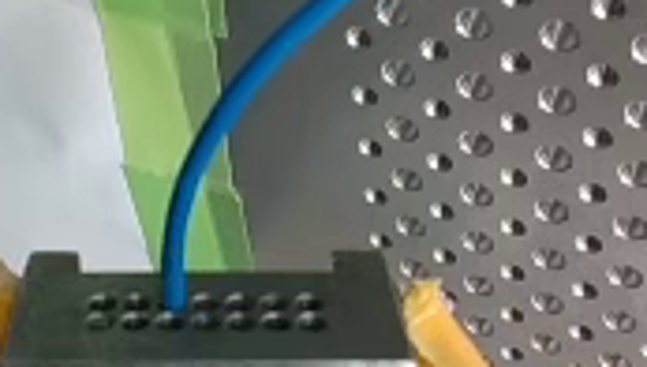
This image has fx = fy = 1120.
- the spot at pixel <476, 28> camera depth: 28 cm.
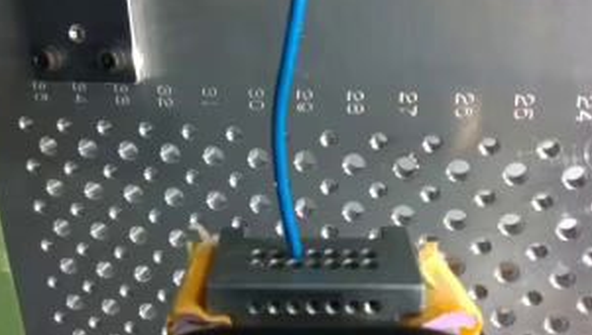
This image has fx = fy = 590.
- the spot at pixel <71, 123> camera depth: 26 cm.
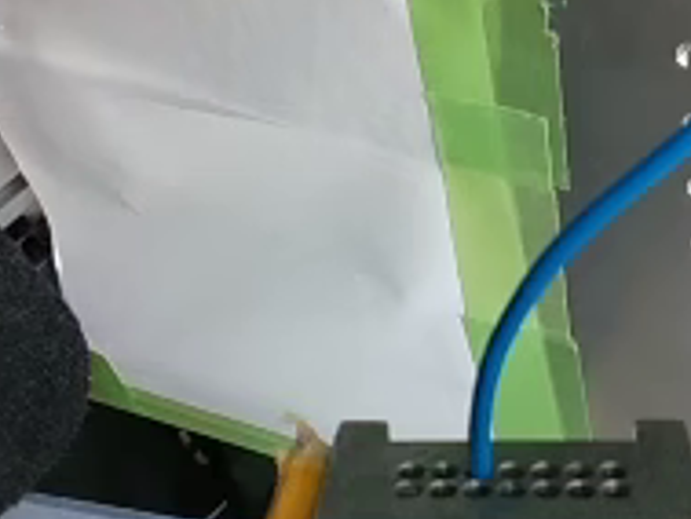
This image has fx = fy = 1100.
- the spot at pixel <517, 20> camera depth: 28 cm.
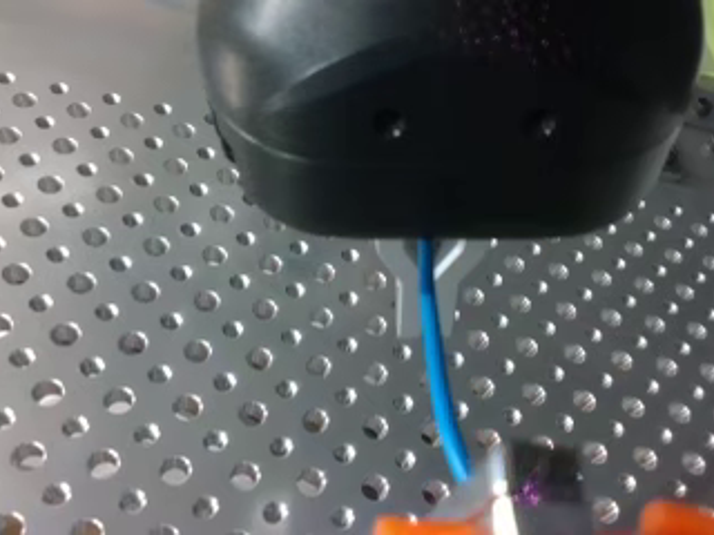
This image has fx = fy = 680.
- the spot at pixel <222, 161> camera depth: 27 cm.
